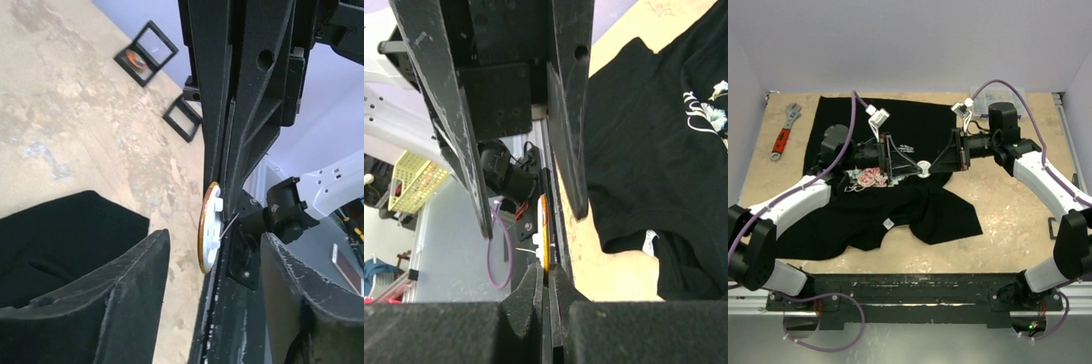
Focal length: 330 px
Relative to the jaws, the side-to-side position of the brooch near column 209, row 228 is 2 mm left.
